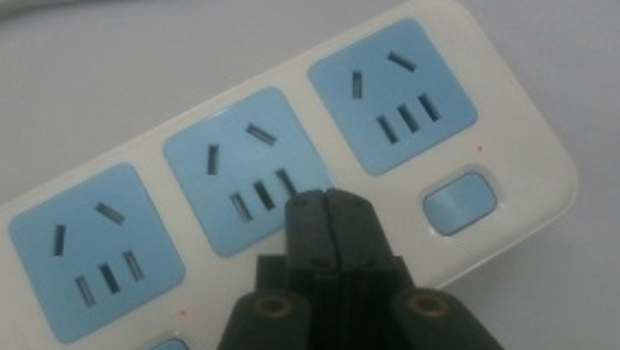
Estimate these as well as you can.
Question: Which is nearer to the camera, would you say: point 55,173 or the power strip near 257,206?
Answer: the power strip near 257,206

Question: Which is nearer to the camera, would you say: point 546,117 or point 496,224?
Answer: point 496,224

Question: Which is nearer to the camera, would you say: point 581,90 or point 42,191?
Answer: point 42,191

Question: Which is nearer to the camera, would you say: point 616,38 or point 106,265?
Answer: point 106,265

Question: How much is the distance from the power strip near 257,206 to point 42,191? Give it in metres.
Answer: around 0.054 m

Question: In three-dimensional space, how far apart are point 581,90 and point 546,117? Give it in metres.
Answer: around 0.016 m

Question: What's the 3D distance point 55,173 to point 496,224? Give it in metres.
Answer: around 0.130 m

